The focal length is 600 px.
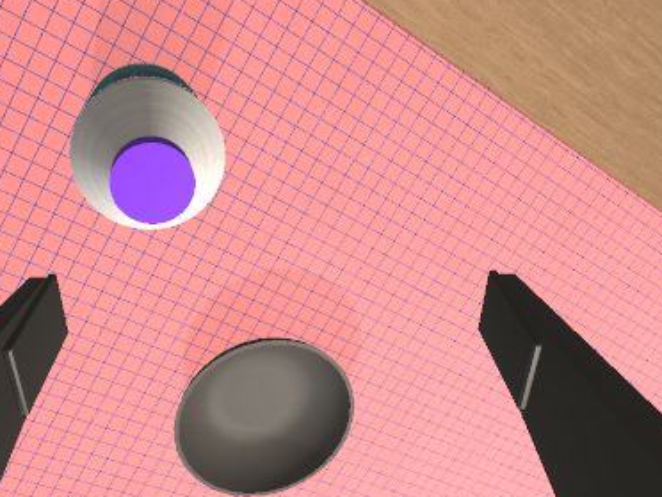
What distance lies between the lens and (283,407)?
43.3 centimetres

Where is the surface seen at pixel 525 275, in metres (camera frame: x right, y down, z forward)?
(0.146, 0.020, 0.462)

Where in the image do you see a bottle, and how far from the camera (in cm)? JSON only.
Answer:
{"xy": [150, 161], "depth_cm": 20.5}

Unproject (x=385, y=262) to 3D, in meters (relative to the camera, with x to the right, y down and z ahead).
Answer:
(0.038, 0.010, 0.421)

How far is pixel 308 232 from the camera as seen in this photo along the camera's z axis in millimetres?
395

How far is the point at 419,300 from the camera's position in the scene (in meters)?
0.441

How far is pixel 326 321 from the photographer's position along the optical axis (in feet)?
1.389

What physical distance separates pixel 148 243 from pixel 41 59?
120mm

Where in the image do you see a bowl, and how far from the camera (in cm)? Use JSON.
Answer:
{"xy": [264, 417], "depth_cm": 43.2}

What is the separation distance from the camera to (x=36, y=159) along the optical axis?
0.327 m

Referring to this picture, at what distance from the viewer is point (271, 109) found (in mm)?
358

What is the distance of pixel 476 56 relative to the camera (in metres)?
1.220

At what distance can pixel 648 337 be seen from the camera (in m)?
0.525
